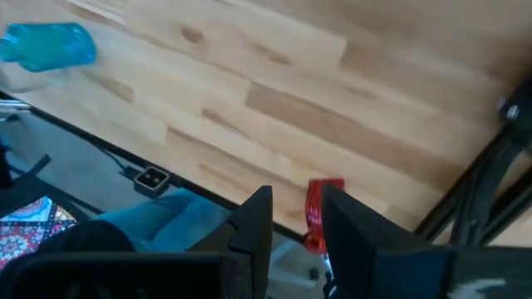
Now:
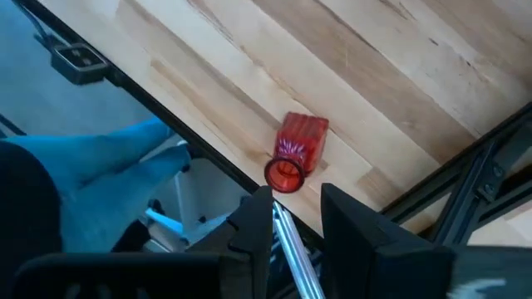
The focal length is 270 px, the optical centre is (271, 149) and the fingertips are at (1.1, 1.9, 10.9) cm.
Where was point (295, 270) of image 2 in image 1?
out of view
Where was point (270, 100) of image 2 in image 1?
[293, 173]
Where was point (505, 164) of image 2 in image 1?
[490, 189]
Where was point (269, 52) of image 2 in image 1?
[282, 142]
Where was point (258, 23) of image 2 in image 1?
[267, 125]
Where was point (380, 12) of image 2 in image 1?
[354, 99]
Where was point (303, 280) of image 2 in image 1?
out of view
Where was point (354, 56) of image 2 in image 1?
[346, 131]
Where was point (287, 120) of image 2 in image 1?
[310, 186]
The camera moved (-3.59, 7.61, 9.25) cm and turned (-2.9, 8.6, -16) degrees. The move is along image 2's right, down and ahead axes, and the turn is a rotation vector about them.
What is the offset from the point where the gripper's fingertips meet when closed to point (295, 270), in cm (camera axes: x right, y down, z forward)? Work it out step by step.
Match in image 1: out of view, so can't triangulate
Depth ≈ 33.4 cm
Right of the camera = (x − centre x) × depth ÷ focal length = (295 − 271) × 33.4 ÷ 270 = 3.0 cm
Down from the camera = (y − centre y) × depth ÷ focal length = (270 − 149) × 33.4 ÷ 270 = 15.0 cm
Offset = (right, down, depth) − fingertips = (3.0, 15.0, 33.4) − (1.1, 1.9, 10.9) = (1.9, 13.1, 22.5) cm
If I closed now, would that point be between the fingertips? no
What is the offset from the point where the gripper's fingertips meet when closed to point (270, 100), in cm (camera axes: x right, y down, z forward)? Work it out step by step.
Match in image 1: (293, 173)
Lens distortion: small
With the camera's turn undone = (293, 173) rotated by (2.9, -8.6, 16) degrees = (247, 159)
Parallax in y = 159 − 100 = 59 px
Pixels from centre = 159 − 149 = 10 px
Depth = (focal length × move down − pixels from centre × move ahead) ÷ parallax = (270 × 7.61 − 10 × 9.25) ÷ 59 = (2054.7 − 92.5) ÷ 59 = 1962.2 ÷ 59 = 33.3 cm
Right of the camera = (x − centre x) × depth ÷ focal length = (270 − 271) × 33.3 ÷ 270 = -0.1 cm
Down from the camera = (y − centre y) × depth ÷ focal length = (100 − 149) × 33.3 ÷ 270 = -6.0 cm
Offset = (right, down, depth) − fingertips = (-0.1, -6.0, 33.3) − (1.1, 1.9, 10.9) = (-1.2, -7.9, 22.4) cm
If I closed now, would that point be between the fingertips? no
